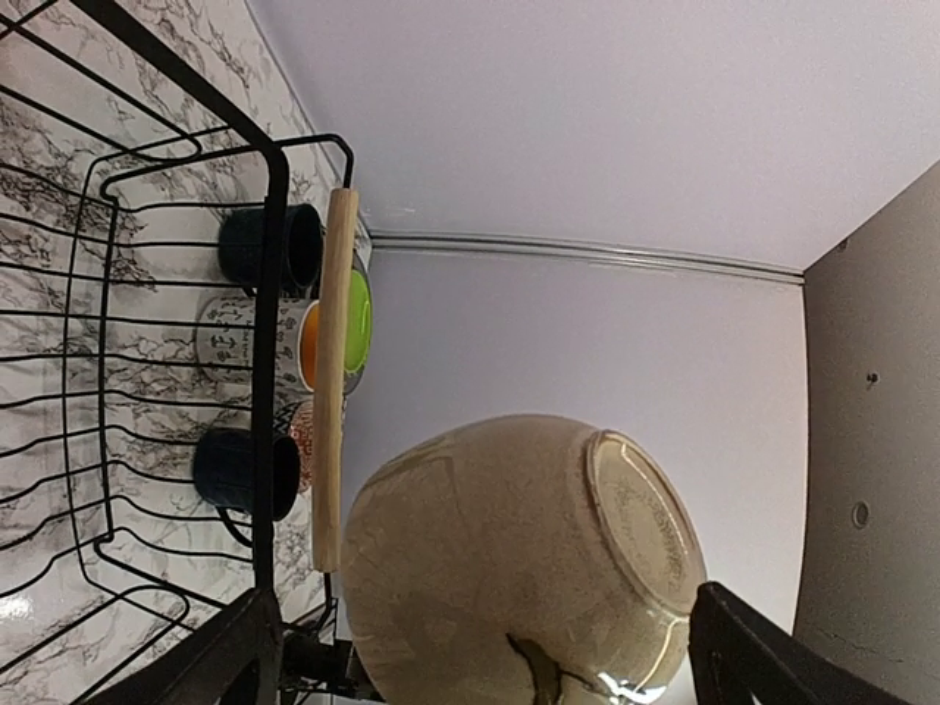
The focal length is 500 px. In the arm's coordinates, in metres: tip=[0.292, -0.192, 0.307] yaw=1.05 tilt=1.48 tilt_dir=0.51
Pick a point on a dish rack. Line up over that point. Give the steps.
Dish rack: at (106, 434)
Where the gripper would land: left of the image
Offset right in the image: about 0.091 m
Offset up in the image: about -0.170 m
Image right, in the arm's axes = (cos(yaw), sin(yaw)) = (cos(1.05), sin(1.05)) = (0.498, 0.867)
Image up, in the arm's axes = (-sin(yaw), cos(yaw)) = (-0.867, 0.498)
Move = offset right * image right + offset up * image up = 0.091 * (0.498, 0.867) + (-0.170) * (-0.867, 0.498) = (0.193, -0.006) m
New position = tip + move = (0.292, -0.192) + (0.193, -0.006) = (0.485, -0.198) m
Length of the move = sqrt(0.193^2 + (-0.006)^2) = 0.193 m
Lined up before the move (within 0.02 m)? 0.193 >= 0.02, so no
